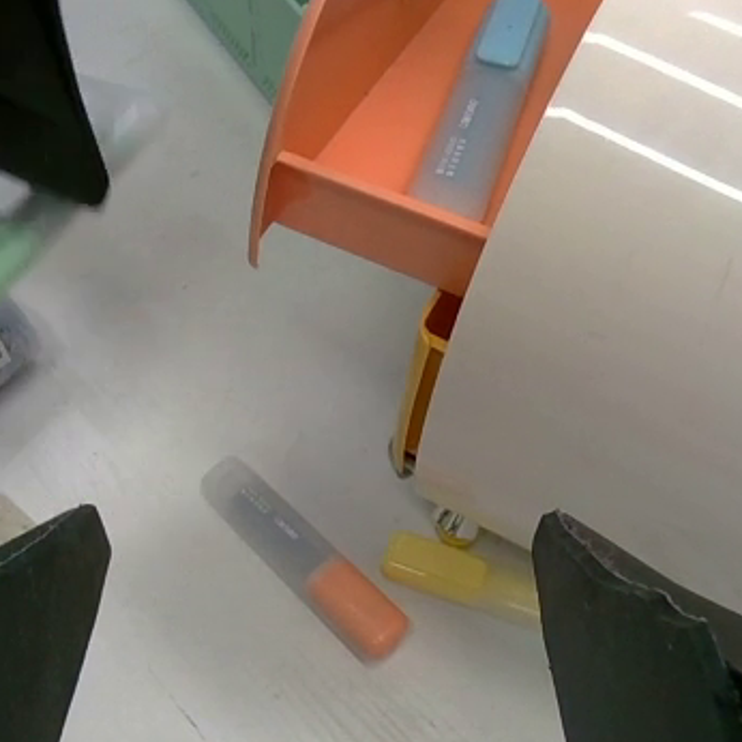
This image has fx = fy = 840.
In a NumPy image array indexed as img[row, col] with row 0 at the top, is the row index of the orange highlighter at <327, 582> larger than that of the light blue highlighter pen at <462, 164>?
yes
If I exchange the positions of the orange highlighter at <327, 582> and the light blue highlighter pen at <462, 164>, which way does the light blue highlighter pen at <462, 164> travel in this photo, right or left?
left
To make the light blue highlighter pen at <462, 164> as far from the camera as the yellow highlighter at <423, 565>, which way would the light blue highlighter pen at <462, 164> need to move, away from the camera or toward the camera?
away from the camera
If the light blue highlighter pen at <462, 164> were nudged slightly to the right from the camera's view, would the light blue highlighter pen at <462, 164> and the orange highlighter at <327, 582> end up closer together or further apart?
further apart
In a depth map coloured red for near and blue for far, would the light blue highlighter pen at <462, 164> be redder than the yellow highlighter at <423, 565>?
yes
